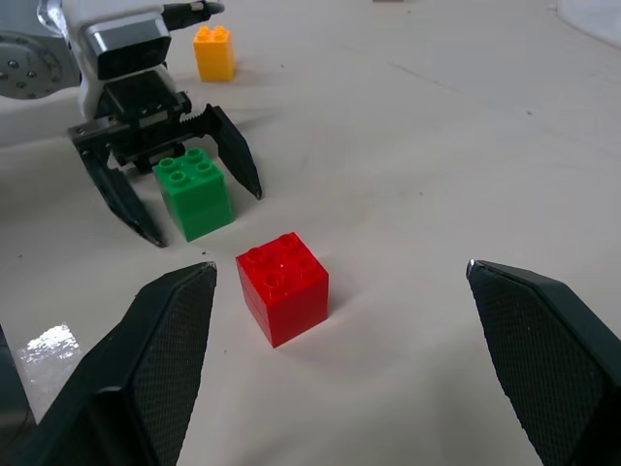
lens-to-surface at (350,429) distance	0.14 m
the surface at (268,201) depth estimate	0.24 m
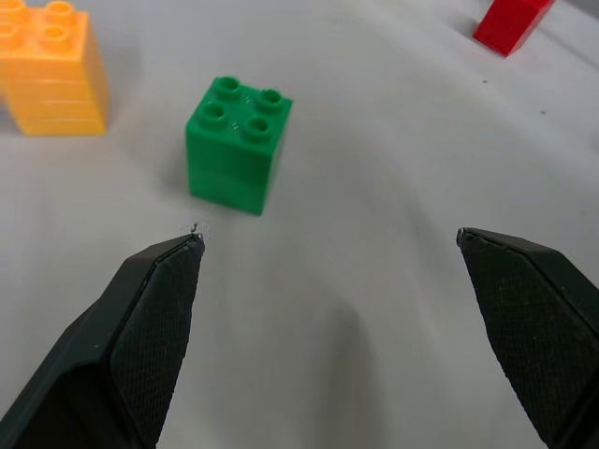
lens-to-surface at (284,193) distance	0.17 m
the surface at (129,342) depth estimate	0.06 m
